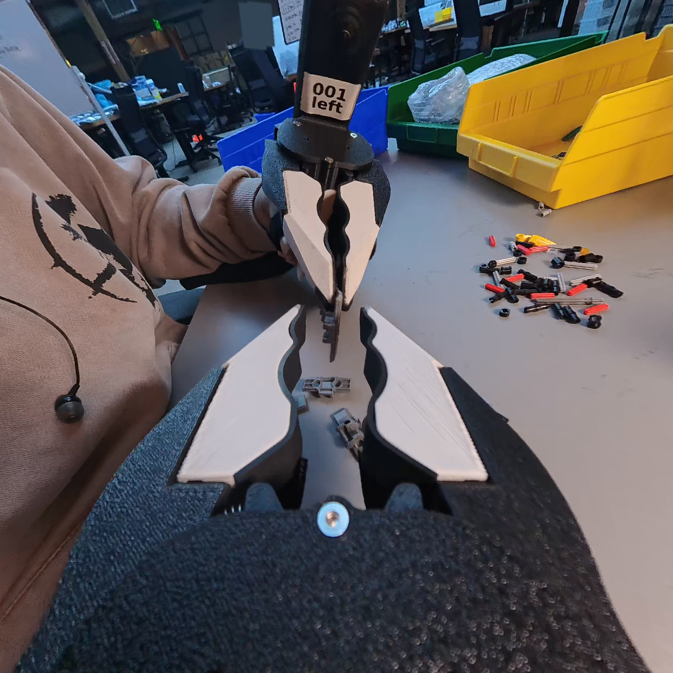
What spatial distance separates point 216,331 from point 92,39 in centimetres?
716.3

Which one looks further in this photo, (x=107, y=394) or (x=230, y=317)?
(x=230, y=317)

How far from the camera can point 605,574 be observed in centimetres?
12.1

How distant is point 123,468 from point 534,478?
0.092 m

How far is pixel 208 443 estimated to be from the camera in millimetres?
69

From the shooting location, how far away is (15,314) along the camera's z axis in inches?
6.79

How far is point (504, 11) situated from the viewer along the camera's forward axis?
8.731 ft

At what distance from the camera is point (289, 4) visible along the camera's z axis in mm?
1640

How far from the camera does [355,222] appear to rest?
0.599ft

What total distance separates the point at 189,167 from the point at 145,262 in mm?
4867

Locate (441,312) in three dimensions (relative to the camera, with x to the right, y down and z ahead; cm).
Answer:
(9.2, -2.1, 24.9)

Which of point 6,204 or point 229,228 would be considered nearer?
point 6,204

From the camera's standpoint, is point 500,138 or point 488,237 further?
point 500,138

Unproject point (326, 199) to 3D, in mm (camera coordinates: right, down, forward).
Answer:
(-7, -104, 214)

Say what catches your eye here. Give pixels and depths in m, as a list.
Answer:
- small grey toy-brick assembly [333, 324]: 0.160 m
- table [473, 364]: 0.205 m

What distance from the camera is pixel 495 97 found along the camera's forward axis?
396 millimetres

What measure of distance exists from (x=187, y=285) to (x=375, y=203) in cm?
29.2

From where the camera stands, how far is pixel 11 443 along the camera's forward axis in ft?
0.509
